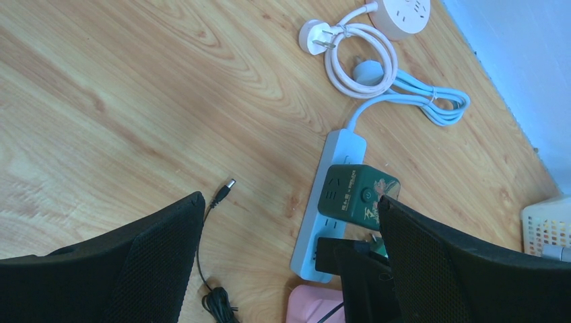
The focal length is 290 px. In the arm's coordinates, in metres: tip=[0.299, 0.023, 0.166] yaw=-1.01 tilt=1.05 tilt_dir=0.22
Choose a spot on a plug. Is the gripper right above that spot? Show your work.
Plug: pixel (316, 33)
Spot straight below the gripper: (209, 192)
Error right in the picture ≈ 0.100 m
Error up in the picture ≈ 0.177 m
Picture right, in the arm's axes = (cos(yaw), sin(yaw)) = (cos(-1.01), sin(-1.01)) = (0.532, -0.847)
Picture up, in the arm's axes = (-sin(yaw), cos(yaw)) = (0.847, 0.532)
Move = error right · picture right + error up · picture up = 0.100 · (0.532, -0.847) + 0.177 · (0.847, 0.532) = (0.203, 0.009) m
New position = tip + move = (0.299, 0.023) + (0.203, 0.009) = (0.502, 0.032) m
Distance to move = √(0.203² + 0.009²) = 0.203 m
Lined up (within 0.02 m)? 0.203 ≥ 0.02, so no
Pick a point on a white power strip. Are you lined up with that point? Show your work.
White power strip: pixel (345, 145)
Spot straight below the gripper: (209, 192)
Error right in the picture ≈ 0.149 m
Error up in the picture ≈ 0.058 m
Picture right, in the arm's axes = (cos(yaw), sin(yaw)) = (cos(-1.01), sin(-1.01)) = (0.532, -0.847)
Picture up, in the arm's axes = (-sin(yaw), cos(yaw)) = (0.847, 0.532)
Move = error right · picture right + error up · picture up = 0.149 · (0.532, -0.847) + 0.058 · (0.847, 0.532) = (0.128, -0.095) m
New position = tip + move = (0.299, 0.023) + (0.128, -0.095) = (0.427, -0.072) m
Distance to move = √(0.128² + (-0.095)²) = 0.159 m
Lined up (within 0.02 m)? 0.159 ≥ 0.02, so no
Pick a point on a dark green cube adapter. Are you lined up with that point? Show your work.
Dark green cube adapter: pixel (355, 185)
Spot straight below the gripper: (209, 192)
Error right in the picture ≈ 0.115 m
Error up in the picture ≈ 0.010 m
Picture right, in the arm's axes = (cos(yaw), sin(yaw)) = (cos(-1.01), sin(-1.01)) = (0.532, -0.847)
Picture up, in the arm's axes = (-sin(yaw), cos(yaw)) = (0.847, 0.532)
Move = error right · picture right + error up · picture up = 0.115 · (0.532, -0.847) + 0.010 · (0.847, 0.532) = (0.070, -0.092) m
New position = tip + move = (0.299, 0.023) + (0.070, -0.092) = (0.369, -0.069) m
Distance to move = √(0.070² + (-0.092)²) = 0.116 m
Lined up (within 0.02 m)? 0.116 ≥ 0.02, so no
